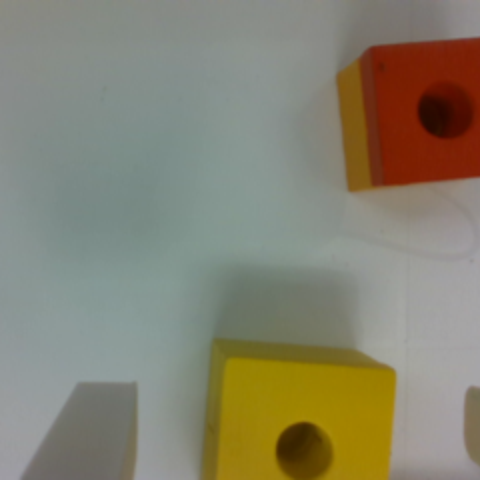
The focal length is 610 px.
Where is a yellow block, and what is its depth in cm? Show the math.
Location: (349, 79)
Opposite edges: (348, 67), (360, 189)
Apparent span = √((360 - 348)² + (189 - 67)²) = 123 px
Real span ≈ 3.8 cm
Depth = focal length × real span / apparent span = 610 × 3.8 / 123 = 18.8 cm
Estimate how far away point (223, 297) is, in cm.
20.2
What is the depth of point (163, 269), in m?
0.20
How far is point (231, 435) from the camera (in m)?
0.17
